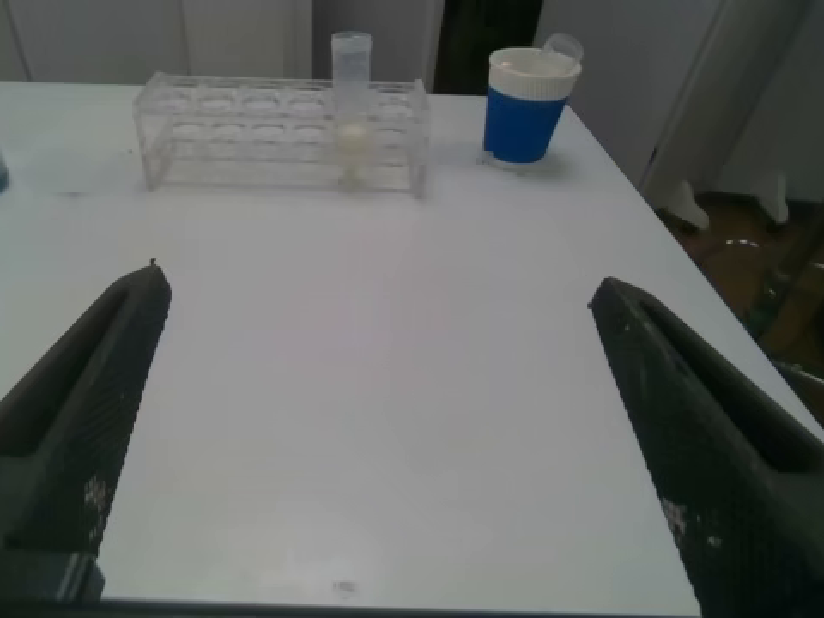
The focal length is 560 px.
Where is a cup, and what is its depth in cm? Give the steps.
Pixel: (534, 74)
Opposite edges: (528, 162), (536, 49)
Size in pixels = √((536 − 528)² + (162 − 49)²) = 113 px
Physical size ≈ 10.1 cm
Depth = focal length × physical size / size in pixels = 560 × 10.1 / 113 = 50.1 cm
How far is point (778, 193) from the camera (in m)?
1.76
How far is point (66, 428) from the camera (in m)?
0.08
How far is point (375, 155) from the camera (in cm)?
48.1
